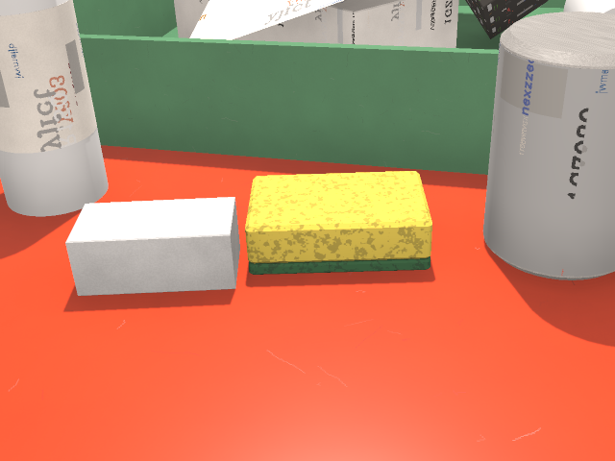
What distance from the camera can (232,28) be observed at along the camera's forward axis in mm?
561

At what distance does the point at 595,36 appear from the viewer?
0.328 m

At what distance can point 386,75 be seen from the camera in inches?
17.59

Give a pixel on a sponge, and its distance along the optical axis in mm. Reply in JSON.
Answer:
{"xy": [338, 223], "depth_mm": 363}

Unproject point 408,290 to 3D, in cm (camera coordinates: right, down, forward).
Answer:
(4.8, 2.8, 36.0)

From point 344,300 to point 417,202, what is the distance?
0.210 feet

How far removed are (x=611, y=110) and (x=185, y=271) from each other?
0.661 feet

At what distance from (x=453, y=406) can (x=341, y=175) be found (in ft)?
0.511

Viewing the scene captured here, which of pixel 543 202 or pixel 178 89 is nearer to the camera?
pixel 543 202

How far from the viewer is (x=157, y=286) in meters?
0.365

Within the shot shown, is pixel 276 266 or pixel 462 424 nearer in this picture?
pixel 462 424

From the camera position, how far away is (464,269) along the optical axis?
14.70 inches

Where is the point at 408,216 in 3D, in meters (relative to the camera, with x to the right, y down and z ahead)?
(0.049, -0.007, 0.366)

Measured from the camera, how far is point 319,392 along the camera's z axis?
0.991ft

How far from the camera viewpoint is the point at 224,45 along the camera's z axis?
0.464 meters

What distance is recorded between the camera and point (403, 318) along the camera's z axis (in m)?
0.341

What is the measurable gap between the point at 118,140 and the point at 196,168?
7.0cm

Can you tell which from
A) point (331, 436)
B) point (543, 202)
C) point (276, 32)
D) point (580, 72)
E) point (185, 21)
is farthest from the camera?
point (185, 21)
